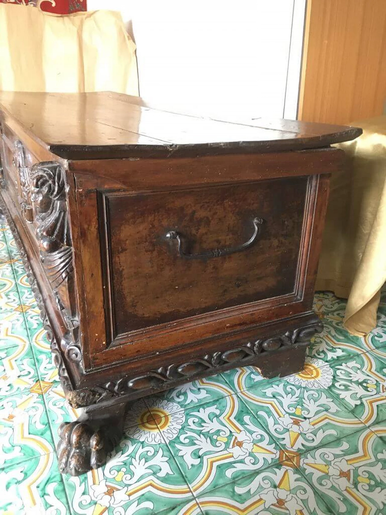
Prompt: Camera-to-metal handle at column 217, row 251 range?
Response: It's 1.23 m away.

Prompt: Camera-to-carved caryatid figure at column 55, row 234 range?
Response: It's 1.10 m away.

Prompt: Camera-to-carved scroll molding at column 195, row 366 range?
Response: It's 1.30 m away.

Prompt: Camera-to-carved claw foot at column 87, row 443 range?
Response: It's 1.20 m away.

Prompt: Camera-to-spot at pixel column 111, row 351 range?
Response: It's 1.20 m away.

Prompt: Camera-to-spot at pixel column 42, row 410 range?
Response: It's 1.37 m away.

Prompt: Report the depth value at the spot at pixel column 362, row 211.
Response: 1.66 m or so.

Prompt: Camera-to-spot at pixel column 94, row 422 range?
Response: It's about 1.22 m away.

